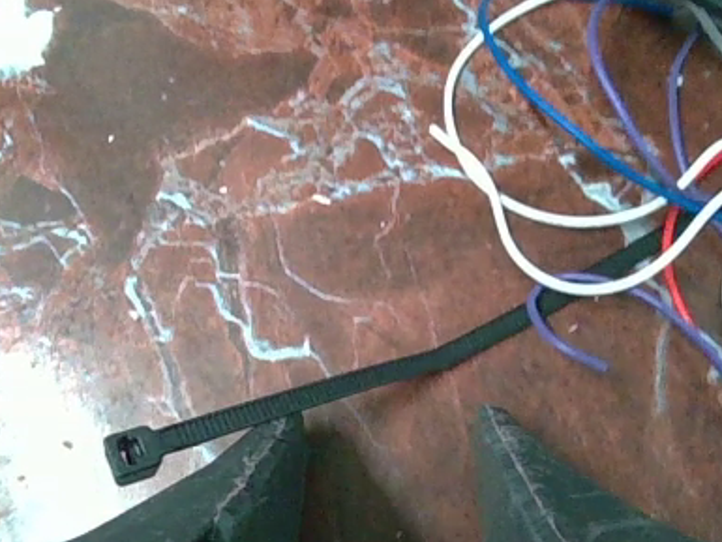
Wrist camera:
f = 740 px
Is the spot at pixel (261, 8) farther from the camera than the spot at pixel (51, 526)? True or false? True
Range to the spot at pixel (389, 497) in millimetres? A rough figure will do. Approximately 146 mm
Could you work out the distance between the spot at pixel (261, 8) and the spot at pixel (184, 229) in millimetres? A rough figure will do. Approximately 66 mm
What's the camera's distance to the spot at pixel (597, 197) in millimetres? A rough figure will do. Approximately 171 mm
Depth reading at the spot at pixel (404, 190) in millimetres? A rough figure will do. Approximately 175 mm
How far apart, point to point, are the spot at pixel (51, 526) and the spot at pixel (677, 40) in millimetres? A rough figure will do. Approximately 185 mm
